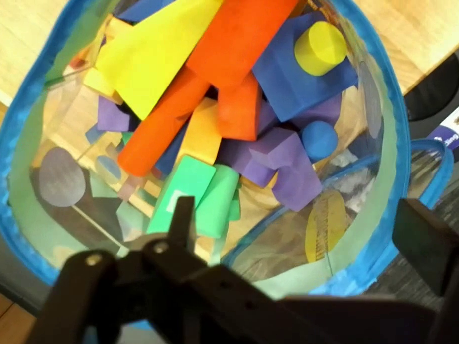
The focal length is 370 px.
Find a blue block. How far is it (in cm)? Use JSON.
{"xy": [281, 91], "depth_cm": 32.2}
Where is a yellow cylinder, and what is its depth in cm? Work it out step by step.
Location: (319, 48)
Edges: (304, 32), (335, 66)
Span in the image = √((335 - 304)² + (66 - 32)²) = 46 px
True span ≈ 3.5 cm
Distance from the camera = focal length · true span / span in the image = 370 · 3.5 / 46 = 28.2 cm
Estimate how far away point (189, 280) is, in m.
0.091
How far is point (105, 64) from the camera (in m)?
0.348
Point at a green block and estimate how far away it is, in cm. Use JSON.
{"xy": [183, 186], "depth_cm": 38.1}
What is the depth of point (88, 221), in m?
0.393
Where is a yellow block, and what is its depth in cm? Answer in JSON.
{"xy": [154, 51], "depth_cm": 33.3}
